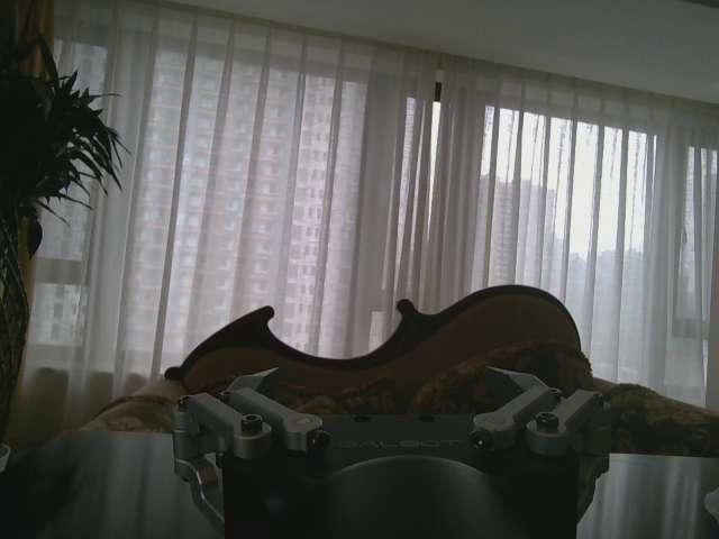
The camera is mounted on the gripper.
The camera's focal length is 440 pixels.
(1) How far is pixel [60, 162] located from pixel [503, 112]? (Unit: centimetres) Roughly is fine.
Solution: 216 cm
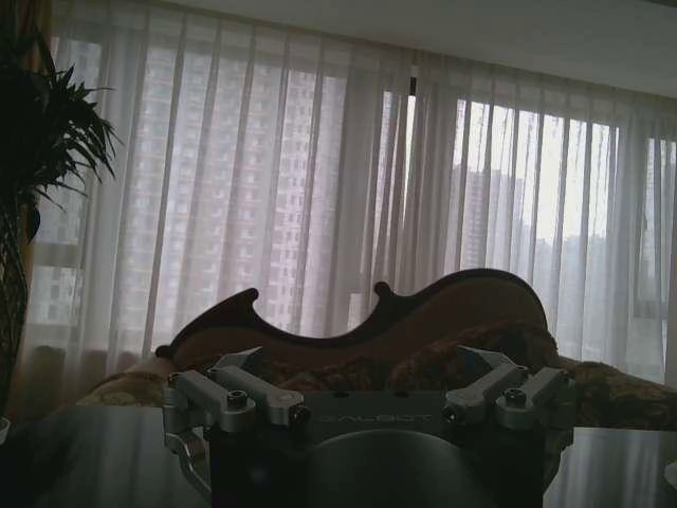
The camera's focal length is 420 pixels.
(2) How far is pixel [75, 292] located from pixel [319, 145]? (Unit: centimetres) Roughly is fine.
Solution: 148 cm
